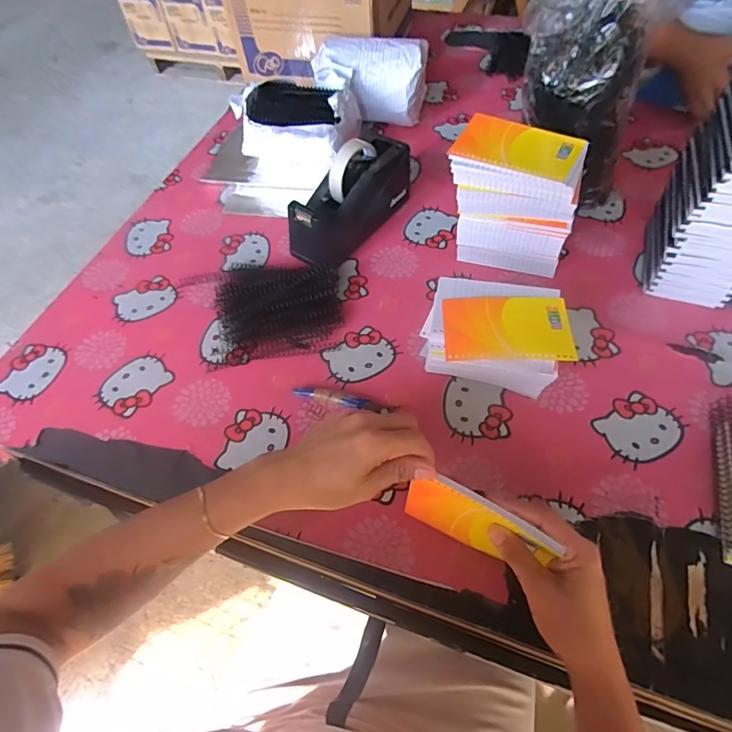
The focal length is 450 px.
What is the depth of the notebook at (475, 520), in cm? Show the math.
Edge pixels: (409, 486), (549, 561)
Actual size ≈ 13.9 cm
Apparent size = √((549 - 409)² + (561 - 486)²) = 159 px
Distance = focal length · actual size / apparent size = 450 · 13.9 / 159 = 39.3 cm
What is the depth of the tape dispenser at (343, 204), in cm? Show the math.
Edge pixels: (405, 143), (293, 256)
Actual size ≈ 22.1 cm
Apparent size = √((405 - 293)² + (256 - 143)²) = 159 px
Distance = focal length · actual size / apparent size = 450 · 22.1 / 159 = 62.5 cm
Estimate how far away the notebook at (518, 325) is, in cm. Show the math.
Edge pixels: (443, 328), (570, 329)
Actual size ≈ 13.5 cm
Apparent size = √((570 - 443)² + (329 - 328)²) = 127 px
Distance = focal length · actual size / apparent size = 450 · 13.5 / 127 = 47.8 cm
